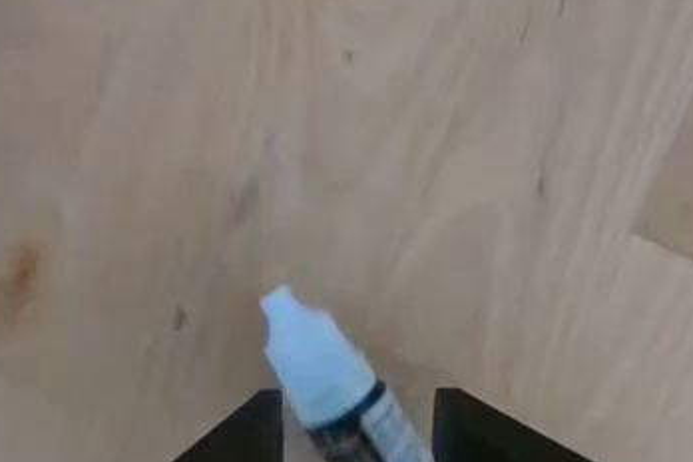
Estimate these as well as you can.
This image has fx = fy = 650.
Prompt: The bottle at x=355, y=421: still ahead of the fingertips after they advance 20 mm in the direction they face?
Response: no

